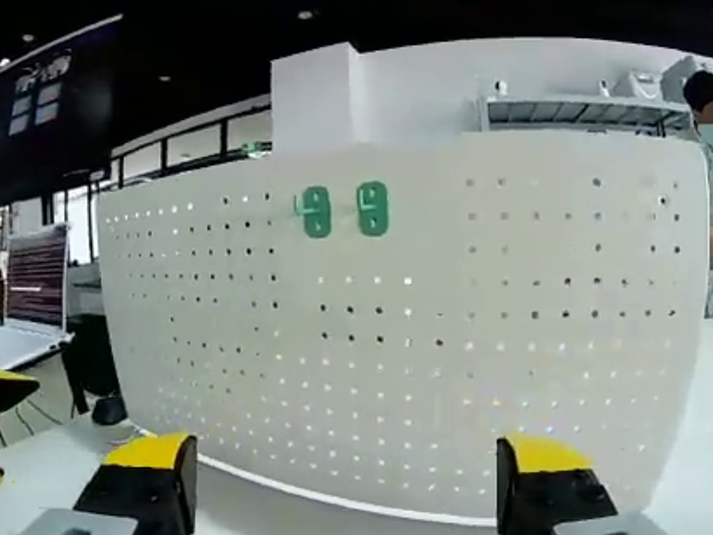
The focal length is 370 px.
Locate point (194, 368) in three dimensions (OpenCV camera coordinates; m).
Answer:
(-0.191, 0.120, 0.397)

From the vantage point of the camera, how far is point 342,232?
0.31 meters

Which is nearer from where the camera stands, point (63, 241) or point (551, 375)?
point (551, 375)

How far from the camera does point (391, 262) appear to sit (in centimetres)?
29.9

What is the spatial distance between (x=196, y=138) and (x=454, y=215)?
454.9 cm

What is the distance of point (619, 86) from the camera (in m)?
1.89

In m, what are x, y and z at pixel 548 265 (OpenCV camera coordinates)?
(0.148, -0.001, 0.258)

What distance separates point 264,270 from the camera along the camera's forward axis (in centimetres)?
34.3

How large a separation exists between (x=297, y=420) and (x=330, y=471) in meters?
0.07

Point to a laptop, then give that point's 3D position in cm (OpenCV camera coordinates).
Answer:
[23,319], at (-78.5, 12.5, 60.3)

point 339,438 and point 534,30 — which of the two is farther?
point 534,30

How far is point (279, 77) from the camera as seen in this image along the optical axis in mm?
2833

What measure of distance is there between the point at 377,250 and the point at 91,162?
567 millimetres

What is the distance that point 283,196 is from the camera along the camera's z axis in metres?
0.33

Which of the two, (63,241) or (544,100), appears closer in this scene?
(63,241)

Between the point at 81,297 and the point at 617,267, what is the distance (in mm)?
3356

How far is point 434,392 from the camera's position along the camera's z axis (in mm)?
301

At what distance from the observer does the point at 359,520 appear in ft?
1.06
